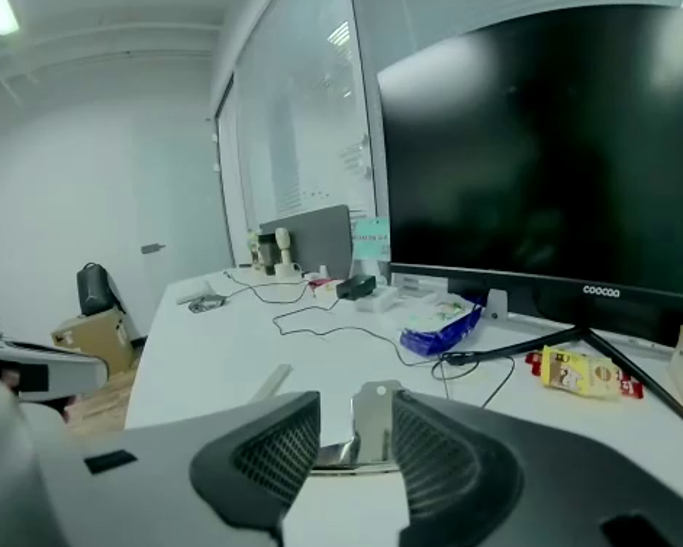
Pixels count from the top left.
What distance is the stand at (374, 428) from the camera at? Roughly 151 millimeters
What distance is the spot at (334, 366) from the camera at? Roughly 294 millimeters
What distance is the spot at (411, 335) from the camera at? Roughly 291 millimeters
What distance is the spot at (187, 176) from the camera at? Roughly 2011 millimeters
What distance is the spot at (414, 438) from the camera at? Roughly 83 millimeters
